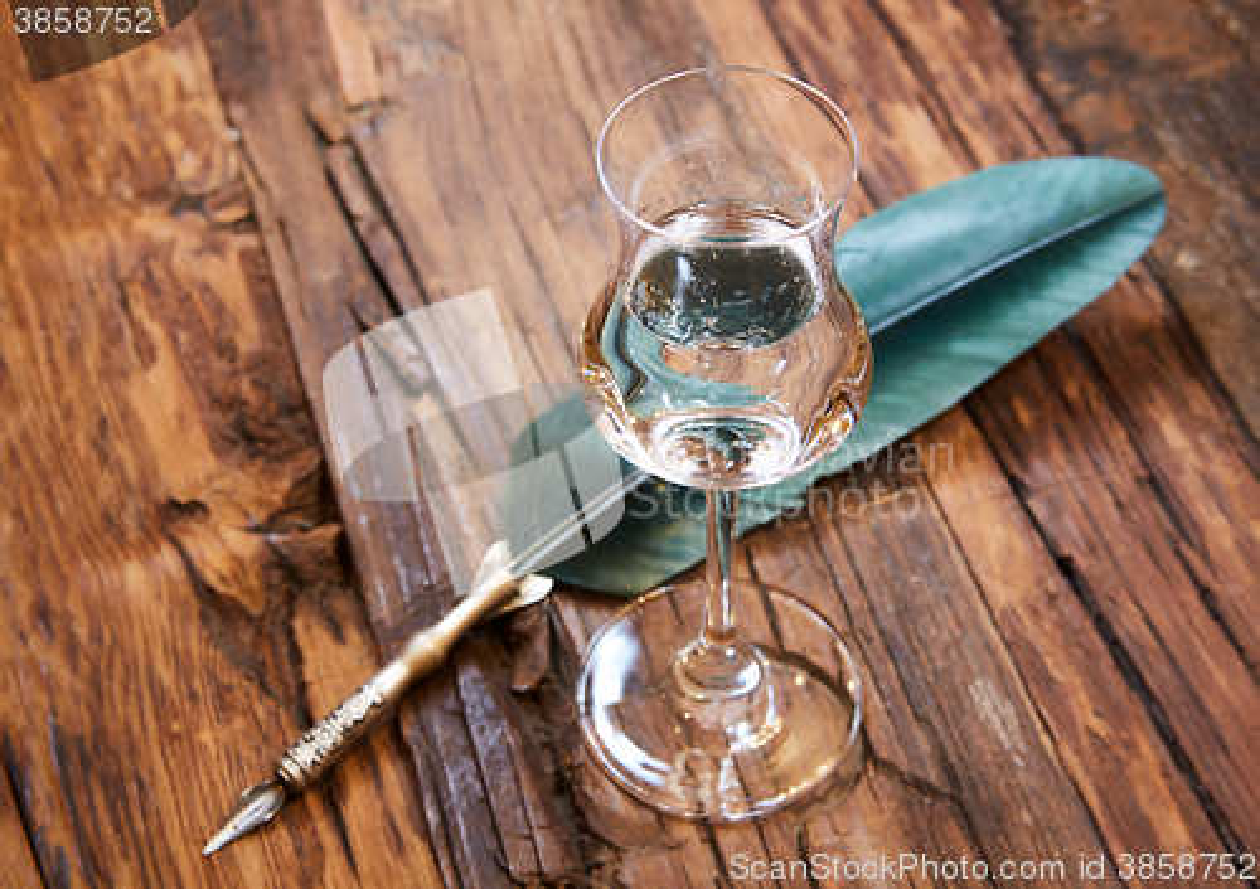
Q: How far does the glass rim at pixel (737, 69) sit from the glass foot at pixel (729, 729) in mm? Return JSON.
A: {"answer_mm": 155}
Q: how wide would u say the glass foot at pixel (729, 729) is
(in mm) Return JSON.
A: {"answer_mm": 66}
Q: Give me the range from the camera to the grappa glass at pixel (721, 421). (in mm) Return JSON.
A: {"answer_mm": 454}
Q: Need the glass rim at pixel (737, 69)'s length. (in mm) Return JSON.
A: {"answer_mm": 53}
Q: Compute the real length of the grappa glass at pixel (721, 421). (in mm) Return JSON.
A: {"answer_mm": 156}
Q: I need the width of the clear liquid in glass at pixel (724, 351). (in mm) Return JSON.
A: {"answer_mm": 57}
